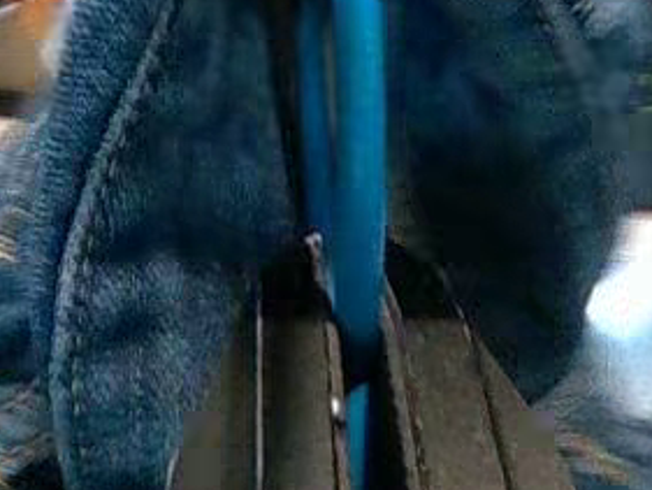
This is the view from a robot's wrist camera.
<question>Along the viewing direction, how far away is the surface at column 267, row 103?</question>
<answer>10.8 centimetres</answer>
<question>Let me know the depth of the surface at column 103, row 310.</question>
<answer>10.2 centimetres</answer>
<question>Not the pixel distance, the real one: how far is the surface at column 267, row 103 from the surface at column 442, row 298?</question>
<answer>3.3 centimetres</answer>
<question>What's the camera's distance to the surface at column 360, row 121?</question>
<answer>8.4 centimetres</answer>
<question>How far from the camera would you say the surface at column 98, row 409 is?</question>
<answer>10.4 centimetres</answer>
